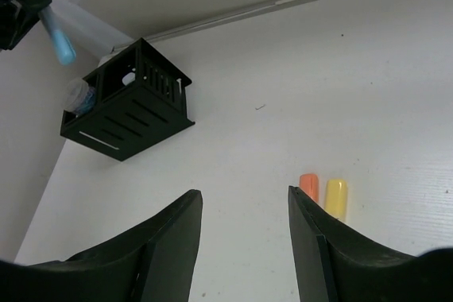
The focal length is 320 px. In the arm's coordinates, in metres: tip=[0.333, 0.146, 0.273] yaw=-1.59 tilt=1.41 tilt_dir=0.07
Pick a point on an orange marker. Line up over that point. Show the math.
Orange marker: pixel (310, 183)
Spot straight below the gripper: (363, 270)
Error right in the picture ≈ -0.043 m
Error up in the picture ≈ 0.102 m
Picture right, in the arm's axes = (cos(yaw), sin(yaw)) = (cos(-1.59), sin(-1.59)) = (-0.019, -1.000)
Picture up, in the arm's axes = (-sin(yaw), cos(yaw)) = (1.000, -0.019)
Move = error right × picture right + error up × picture up = -0.043 × (-0.019, -1.000) + 0.102 × (1.000, -0.019) = (0.103, 0.041) m
New position = tip + move = (0.333, 0.146) + (0.103, 0.041) = (0.436, 0.187) m
Length of the move = √(0.103² + 0.041²) = 0.111 m
Lined up already (within 0.02 m)? 0.111 ≥ 0.02, so no
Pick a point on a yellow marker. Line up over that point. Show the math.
Yellow marker: pixel (336, 195)
Spot straight below the gripper: (363, 270)
Error right in the picture ≈ -0.013 m
Error up in the picture ≈ 0.081 m
Picture right, in the arm's axes = (cos(yaw), sin(yaw)) = (cos(-1.59), sin(-1.59)) = (-0.019, -1.000)
Picture up, in the arm's axes = (-sin(yaw), cos(yaw)) = (1.000, -0.019)
Move = error right × picture right + error up × picture up = -0.013 × (-0.019, -1.000) + 0.081 × (1.000, -0.019) = (0.081, 0.011) m
New position = tip + move = (0.333, 0.146) + (0.081, 0.011) = (0.414, 0.157) m
Length of the move = √(0.081² + 0.011²) = 0.082 m
Lined up already (within 0.02 m)? 0.082 ≥ 0.02, so no
